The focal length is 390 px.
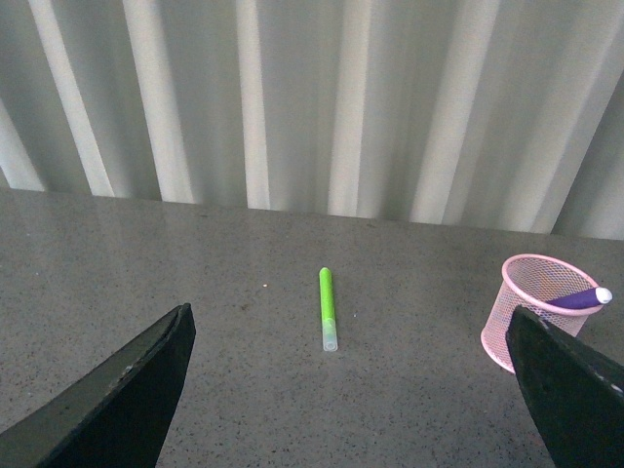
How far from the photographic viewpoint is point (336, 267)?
552 millimetres

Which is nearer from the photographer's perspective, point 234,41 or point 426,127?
point 234,41

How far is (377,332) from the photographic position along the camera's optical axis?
0.45m

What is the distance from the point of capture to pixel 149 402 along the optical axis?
3.06 inches

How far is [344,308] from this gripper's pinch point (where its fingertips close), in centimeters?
38.2

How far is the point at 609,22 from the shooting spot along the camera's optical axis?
0.48 m

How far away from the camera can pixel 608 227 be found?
0.66 metres

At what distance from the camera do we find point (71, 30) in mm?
552

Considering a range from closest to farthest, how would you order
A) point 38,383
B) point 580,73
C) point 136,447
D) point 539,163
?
point 136,447, point 38,383, point 580,73, point 539,163

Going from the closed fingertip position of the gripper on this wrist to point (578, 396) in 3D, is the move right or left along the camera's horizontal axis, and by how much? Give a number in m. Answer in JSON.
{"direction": "right", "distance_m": 0.044}

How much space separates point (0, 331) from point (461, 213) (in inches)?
26.34

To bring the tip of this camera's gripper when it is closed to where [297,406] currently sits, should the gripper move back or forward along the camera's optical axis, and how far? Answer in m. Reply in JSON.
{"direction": "forward", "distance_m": 0.258}

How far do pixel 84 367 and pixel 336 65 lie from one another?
1.635 feet

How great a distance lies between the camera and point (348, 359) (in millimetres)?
410

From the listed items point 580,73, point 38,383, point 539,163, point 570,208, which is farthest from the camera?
point 570,208

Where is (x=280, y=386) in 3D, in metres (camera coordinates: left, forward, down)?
(0.031, 0.377, 0.143)

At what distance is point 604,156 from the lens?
0.62 m

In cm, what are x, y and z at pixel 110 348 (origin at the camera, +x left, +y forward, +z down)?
(21.2, 40.6, 11.5)

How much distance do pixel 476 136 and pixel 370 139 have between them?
0.526 ft

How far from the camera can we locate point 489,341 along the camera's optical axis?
0.42m

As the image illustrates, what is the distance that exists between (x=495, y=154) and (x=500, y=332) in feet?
1.13

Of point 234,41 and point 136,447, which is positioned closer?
point 136,447

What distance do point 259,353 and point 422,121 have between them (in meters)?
0.43

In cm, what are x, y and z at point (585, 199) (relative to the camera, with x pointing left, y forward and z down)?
(-46.8, 66.0, -6.9)

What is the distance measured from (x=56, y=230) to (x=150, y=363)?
25.29 inches

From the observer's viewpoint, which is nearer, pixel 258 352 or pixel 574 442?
pixel 574 442

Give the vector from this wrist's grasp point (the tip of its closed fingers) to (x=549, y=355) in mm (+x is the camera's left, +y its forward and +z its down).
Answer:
(-42, -18, 4)
